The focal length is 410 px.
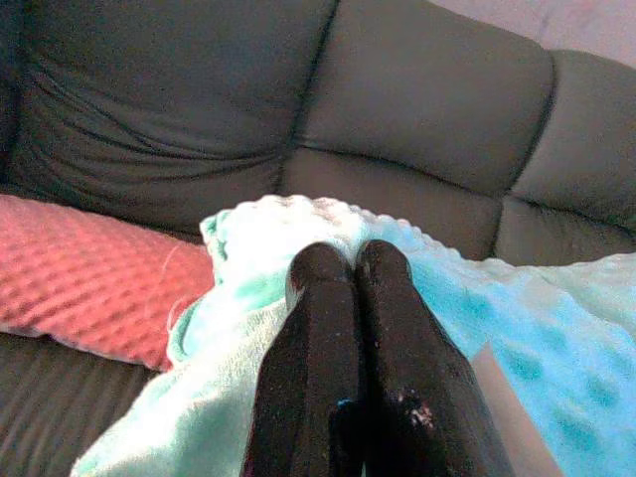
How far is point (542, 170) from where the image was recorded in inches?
36.56

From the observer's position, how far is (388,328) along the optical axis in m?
0.07

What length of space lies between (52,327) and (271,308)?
0.49 m

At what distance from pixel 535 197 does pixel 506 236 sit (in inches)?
4.52

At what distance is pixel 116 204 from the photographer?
0.77m

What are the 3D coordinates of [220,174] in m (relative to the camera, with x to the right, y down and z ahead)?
(-0.211, -0.136, 0.822)

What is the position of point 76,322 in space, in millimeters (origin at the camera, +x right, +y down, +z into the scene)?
(-298, 97, 484)

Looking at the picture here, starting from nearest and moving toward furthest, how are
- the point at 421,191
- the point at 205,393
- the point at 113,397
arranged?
the point at 205,393, the point at 113,397, the point at 421,191

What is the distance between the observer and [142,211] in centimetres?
78.5

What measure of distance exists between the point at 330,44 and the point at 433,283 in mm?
810

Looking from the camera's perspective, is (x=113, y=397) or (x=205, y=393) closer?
(x=205, y=393)

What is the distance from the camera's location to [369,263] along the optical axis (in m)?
0.09

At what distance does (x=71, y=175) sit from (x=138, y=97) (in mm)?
193

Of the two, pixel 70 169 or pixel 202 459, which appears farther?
pixel 70 169

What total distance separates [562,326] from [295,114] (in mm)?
815

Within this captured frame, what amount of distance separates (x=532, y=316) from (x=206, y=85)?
763 mm

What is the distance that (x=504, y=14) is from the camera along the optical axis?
3.359ft

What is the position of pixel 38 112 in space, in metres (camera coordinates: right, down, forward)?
(-0.528, -0.238, 0.742)

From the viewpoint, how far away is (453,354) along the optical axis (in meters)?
0.07

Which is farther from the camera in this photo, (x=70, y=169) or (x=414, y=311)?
(x=70, y=169)

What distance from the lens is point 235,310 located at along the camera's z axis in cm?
12.5

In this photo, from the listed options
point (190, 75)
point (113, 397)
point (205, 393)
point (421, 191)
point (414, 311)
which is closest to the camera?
point (414, 311)

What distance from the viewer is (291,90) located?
2.718ft
